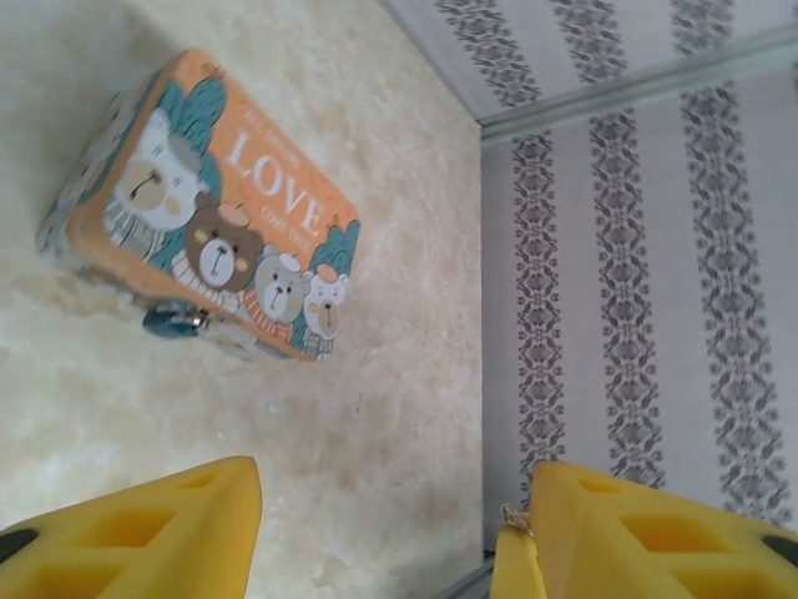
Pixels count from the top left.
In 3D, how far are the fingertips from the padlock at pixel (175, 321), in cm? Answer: It measures 24.1 cm.
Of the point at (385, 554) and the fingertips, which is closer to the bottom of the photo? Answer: The point at (385, 554) is closer to the bottom edge than the fingertips.
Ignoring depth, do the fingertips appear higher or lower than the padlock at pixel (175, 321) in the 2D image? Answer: The fingertips are lower in the 2D image.
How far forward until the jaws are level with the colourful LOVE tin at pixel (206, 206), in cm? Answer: Roughly 19.3 cm.
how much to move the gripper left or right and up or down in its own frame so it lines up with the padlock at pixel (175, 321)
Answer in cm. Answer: It's 13.2 cm left and 6.7 cm down.
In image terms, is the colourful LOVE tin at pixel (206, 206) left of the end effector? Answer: yes
